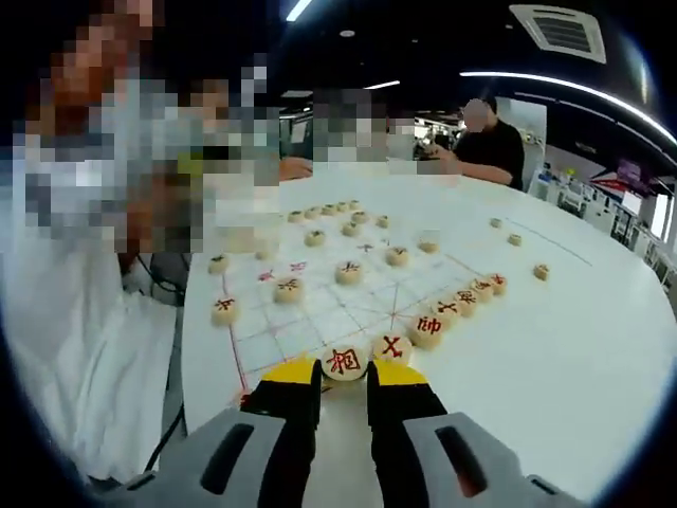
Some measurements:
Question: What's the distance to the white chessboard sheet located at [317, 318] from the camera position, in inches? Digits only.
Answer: 6.7

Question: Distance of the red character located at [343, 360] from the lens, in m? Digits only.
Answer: 0.108

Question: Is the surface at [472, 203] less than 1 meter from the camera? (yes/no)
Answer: Yes.

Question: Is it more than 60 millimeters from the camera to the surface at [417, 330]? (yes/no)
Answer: Yes.

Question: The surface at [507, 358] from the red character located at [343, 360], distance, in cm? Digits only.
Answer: 12.4

